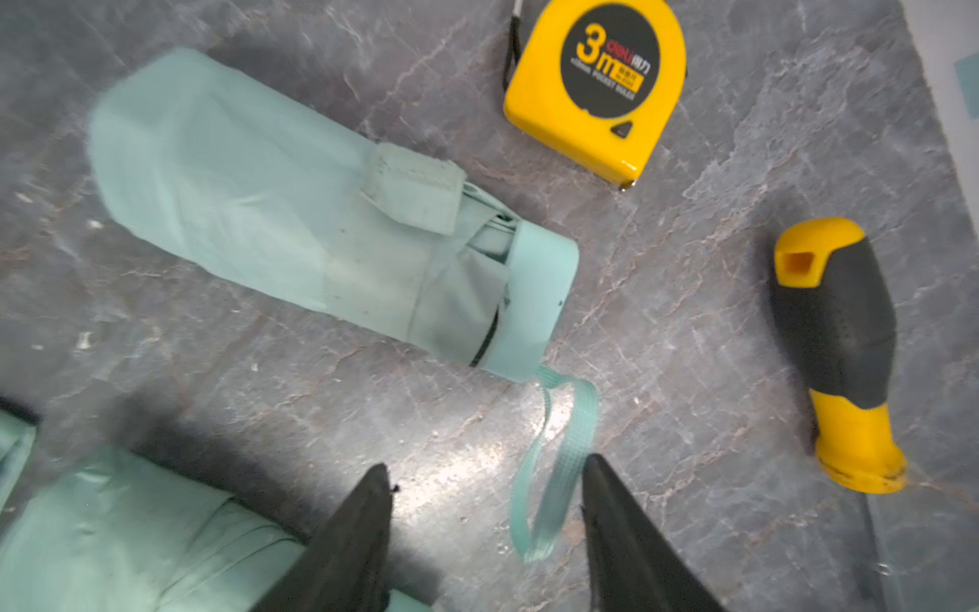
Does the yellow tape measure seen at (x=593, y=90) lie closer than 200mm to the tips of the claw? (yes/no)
Yes.
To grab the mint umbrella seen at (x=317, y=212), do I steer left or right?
left
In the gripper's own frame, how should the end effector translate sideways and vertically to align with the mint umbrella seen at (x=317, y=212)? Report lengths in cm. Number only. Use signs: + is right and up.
-5.4, 6.1
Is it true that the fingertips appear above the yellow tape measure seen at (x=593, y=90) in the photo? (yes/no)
No.
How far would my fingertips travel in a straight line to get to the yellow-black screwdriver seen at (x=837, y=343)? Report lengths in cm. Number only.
14.3
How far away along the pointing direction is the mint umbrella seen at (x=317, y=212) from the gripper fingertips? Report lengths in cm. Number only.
4.7
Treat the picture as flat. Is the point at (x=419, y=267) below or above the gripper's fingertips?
Above.
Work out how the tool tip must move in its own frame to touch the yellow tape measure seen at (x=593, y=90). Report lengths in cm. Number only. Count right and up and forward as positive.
3.9, 9.5, 7.9
